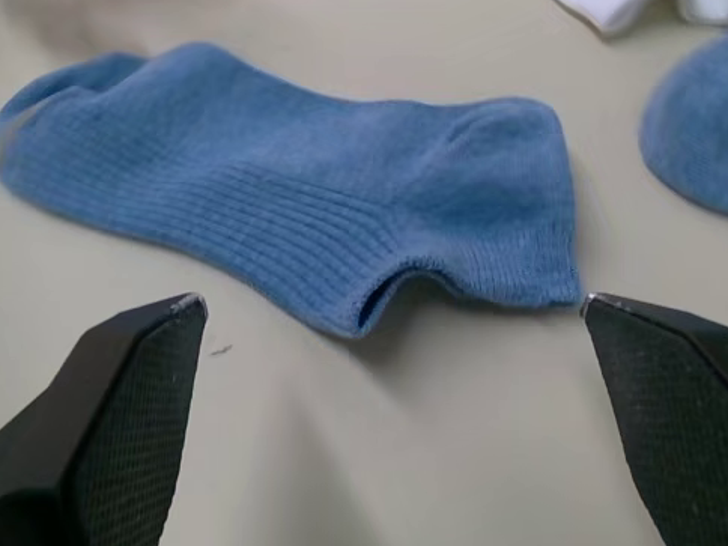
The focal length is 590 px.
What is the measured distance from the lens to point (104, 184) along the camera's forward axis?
178 mm

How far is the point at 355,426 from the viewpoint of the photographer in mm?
129

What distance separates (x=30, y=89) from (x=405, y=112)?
5.46 inches

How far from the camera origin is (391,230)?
153 millimetres

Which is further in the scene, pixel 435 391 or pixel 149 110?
pixel 149 110

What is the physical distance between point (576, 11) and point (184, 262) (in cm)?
16.6

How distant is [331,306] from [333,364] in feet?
0.045

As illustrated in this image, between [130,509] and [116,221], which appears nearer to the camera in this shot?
[130,509]

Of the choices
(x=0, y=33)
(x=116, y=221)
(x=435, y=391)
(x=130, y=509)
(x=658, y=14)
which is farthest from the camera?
(x=0, y=33)

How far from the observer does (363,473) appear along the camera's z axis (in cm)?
12.3

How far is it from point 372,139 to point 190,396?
4.13 inches

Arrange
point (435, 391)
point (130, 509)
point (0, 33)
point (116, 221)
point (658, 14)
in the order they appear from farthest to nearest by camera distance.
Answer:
1. point (0, 33)
2. point (658, 14)
3. point (116, 221)
4. point (435, 391)
5. point (130, 509)

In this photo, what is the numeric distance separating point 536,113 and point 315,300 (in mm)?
81

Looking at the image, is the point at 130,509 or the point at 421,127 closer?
the point at 130,509

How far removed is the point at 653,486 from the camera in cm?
8.4

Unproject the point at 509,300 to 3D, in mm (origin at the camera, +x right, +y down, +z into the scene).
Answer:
(34, 6, 139)

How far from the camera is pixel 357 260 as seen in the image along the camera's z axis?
0.148m

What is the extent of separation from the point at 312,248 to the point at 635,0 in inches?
5.64

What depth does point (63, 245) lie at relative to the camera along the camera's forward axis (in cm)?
17.4

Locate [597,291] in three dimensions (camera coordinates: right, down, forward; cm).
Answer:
(5.6, 0.4, 14.3)

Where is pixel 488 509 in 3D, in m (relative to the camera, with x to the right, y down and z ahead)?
(0.024, 0.046, 0.116)

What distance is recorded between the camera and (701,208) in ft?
0.507

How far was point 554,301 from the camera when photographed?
0.455 feet
